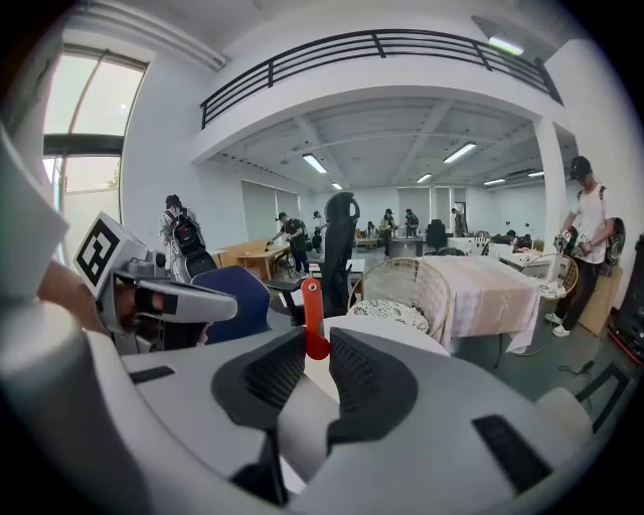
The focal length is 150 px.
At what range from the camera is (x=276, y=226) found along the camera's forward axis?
4.46 m

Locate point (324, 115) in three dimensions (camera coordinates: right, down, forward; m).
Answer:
(0.066, -2.075, 1.795)

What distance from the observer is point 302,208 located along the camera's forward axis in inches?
205.52

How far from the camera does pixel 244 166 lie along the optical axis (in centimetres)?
309.0

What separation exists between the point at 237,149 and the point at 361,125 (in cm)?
235.4

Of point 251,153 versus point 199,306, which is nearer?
point 199,306

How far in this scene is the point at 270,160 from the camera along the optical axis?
321.9 centimetres

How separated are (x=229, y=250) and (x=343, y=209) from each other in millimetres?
2786

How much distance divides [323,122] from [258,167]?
7.525ft

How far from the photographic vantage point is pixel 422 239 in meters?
3.38

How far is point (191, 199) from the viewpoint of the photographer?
81.78 inches

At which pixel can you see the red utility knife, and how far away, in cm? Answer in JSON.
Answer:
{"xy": [312, 301], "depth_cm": 10.5}

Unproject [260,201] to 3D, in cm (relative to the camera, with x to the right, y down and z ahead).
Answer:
(-159.5, -139.4, 376.4)

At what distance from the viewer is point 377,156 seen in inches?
130.04

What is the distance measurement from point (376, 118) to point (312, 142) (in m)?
1.17

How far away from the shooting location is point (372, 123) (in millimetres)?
1987

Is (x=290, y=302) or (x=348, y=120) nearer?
(x=290, y=302)

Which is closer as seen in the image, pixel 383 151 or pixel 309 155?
pixel 309 155
